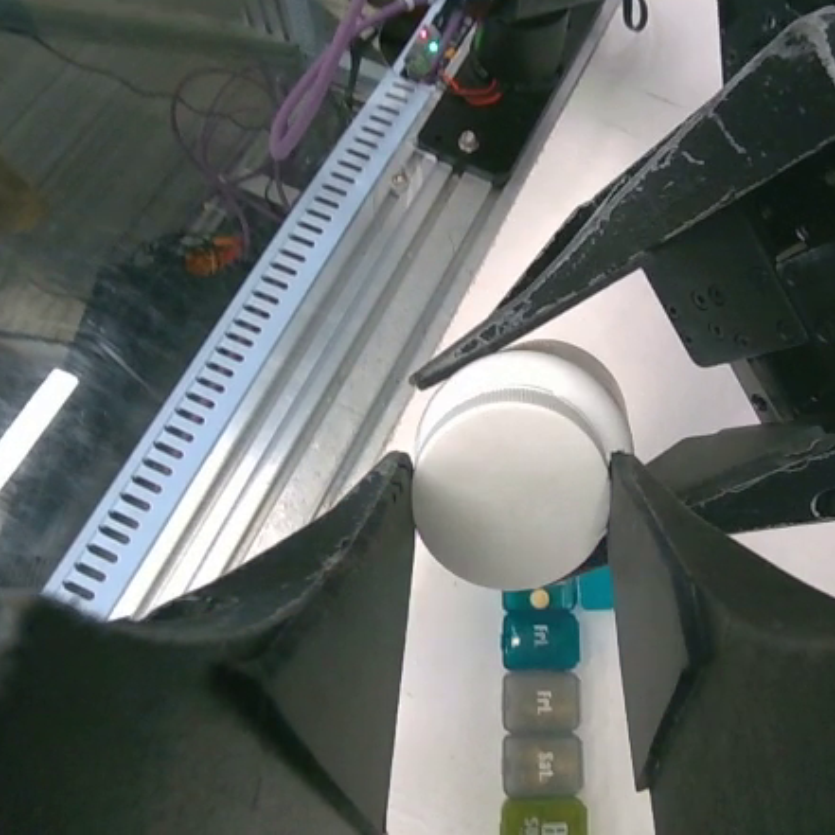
Q1. Does a 0.078 m opening suffice to grasp the container at <542, 703> across its width?
(1) No
(2) Yes
A1. 2

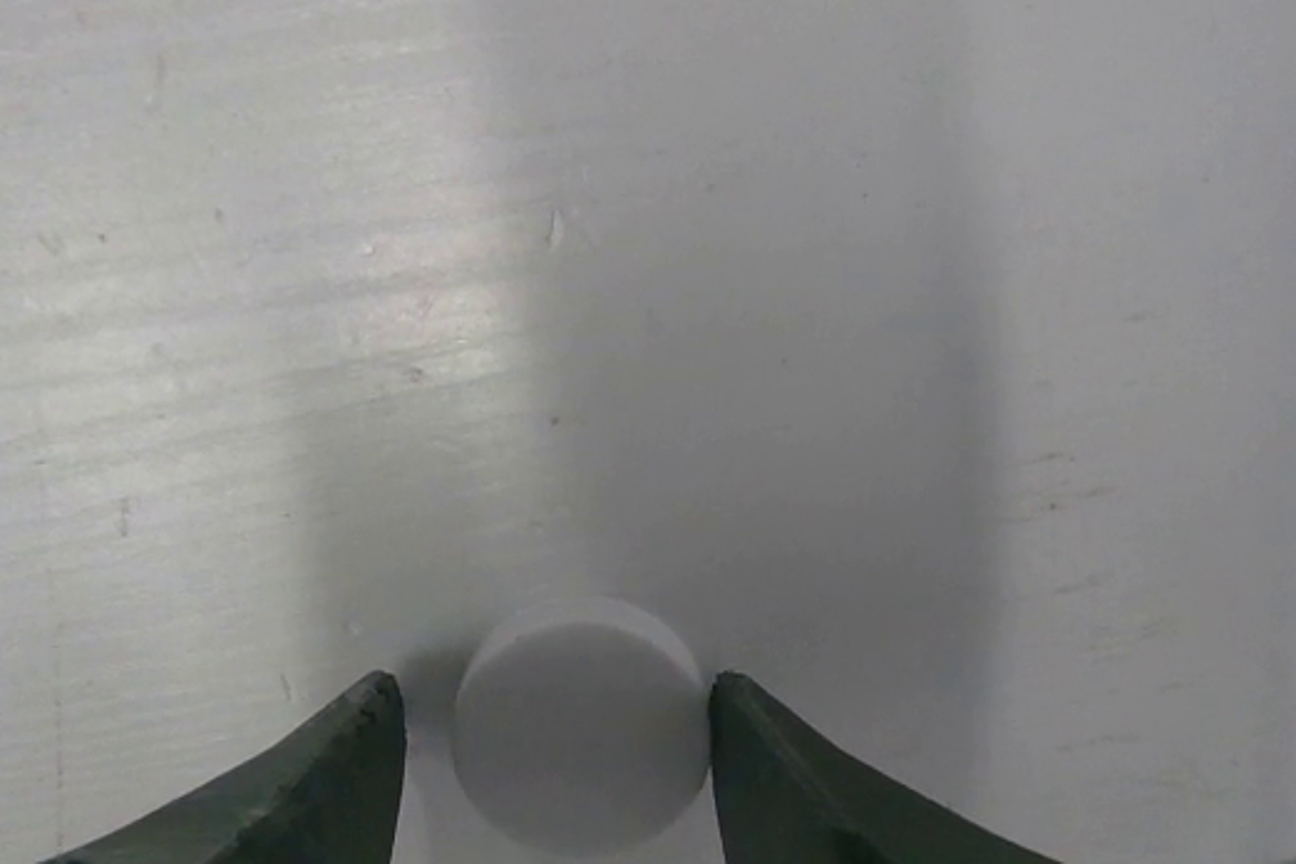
Q2. Does a 0.1 m opening suffice to grasp the white disc at <582, 741> across its width?
(1) Yes
(2) No
A2. 1

